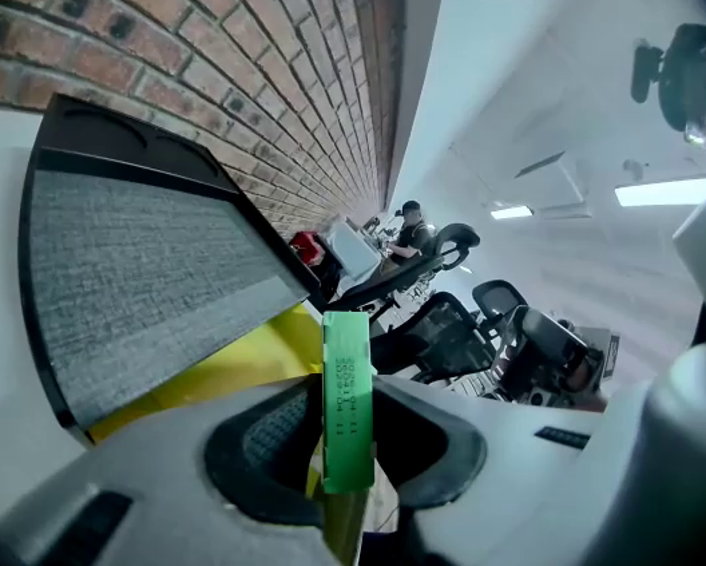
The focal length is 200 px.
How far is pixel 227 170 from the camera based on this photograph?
0.463m

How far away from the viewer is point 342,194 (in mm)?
1457

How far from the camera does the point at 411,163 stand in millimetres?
1677

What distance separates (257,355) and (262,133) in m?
0.579

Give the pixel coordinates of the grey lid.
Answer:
(141,285)

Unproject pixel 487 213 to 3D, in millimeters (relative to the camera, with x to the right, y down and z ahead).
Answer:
(2648, -1335, 3461)

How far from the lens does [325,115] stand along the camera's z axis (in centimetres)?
57.3

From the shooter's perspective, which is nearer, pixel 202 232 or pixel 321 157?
pixel 202 232

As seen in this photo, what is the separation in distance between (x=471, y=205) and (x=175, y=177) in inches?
180.70

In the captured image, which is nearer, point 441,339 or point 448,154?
point 441,339

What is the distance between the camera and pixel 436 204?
4.352 metres

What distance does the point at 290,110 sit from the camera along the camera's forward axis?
446 millimetres

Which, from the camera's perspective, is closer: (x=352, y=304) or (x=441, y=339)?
(x=352, y=304)

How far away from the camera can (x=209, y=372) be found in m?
0.124

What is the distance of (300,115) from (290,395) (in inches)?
27.87

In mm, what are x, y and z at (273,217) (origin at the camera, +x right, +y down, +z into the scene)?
(-390, -323, 918)

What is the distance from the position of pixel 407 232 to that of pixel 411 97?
5.307 feet

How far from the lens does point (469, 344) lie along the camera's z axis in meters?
0.867
